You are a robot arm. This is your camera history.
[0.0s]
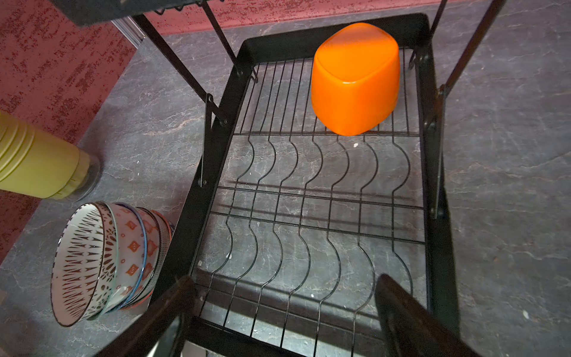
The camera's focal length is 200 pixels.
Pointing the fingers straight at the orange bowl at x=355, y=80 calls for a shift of 3 inches right and 3 inches up.
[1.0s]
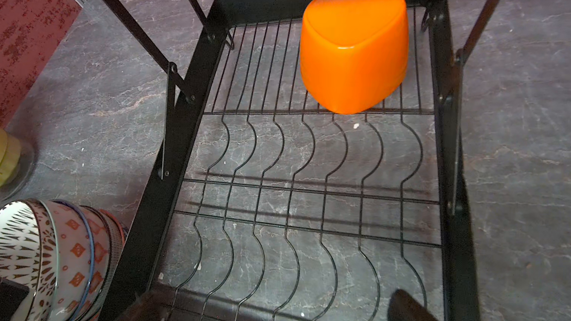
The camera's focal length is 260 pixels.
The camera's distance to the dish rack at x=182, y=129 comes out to 12 inches.
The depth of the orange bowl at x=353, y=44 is 9 inches.
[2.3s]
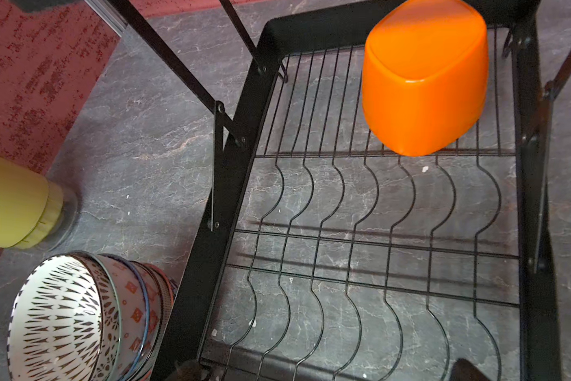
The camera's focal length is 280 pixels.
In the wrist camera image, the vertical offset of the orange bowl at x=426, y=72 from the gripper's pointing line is 3 inches up.
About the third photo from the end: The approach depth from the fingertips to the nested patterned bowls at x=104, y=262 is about 3 inches.
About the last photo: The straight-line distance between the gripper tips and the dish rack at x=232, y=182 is 10 inches.
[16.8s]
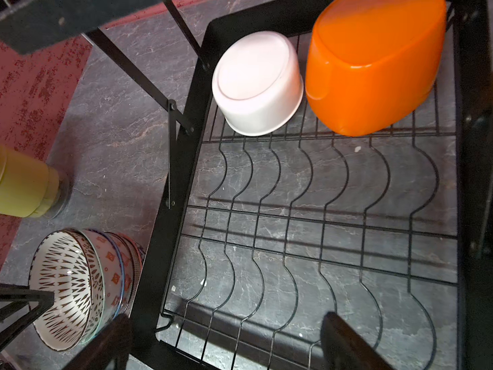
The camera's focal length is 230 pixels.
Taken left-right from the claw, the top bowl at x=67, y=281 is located 8 inches left.
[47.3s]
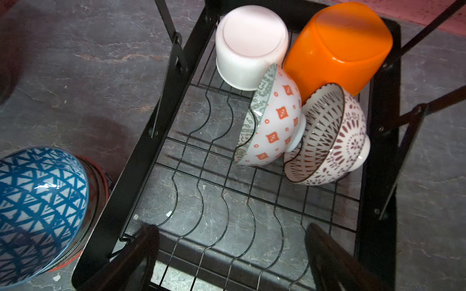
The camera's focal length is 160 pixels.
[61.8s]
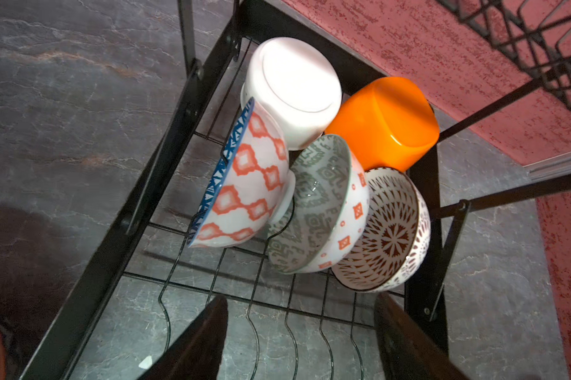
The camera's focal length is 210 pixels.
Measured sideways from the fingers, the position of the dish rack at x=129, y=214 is 4 inches left.
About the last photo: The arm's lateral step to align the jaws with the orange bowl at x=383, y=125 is 3 inches right.
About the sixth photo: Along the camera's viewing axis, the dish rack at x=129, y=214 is 5 inches out.
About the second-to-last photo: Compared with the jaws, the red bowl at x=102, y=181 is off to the left.
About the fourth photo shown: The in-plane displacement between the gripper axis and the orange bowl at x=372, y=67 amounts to 5 inches right and 4 inches up.
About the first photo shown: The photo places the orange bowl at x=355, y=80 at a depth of 9 inches.
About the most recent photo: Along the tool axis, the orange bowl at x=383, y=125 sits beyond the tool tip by 6 inches.
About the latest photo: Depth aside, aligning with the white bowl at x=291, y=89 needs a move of 0 inches left and 3 inches up.
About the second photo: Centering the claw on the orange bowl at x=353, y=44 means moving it 3 inches right and 3 inches up.
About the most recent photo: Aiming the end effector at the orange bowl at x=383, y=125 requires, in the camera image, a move up.
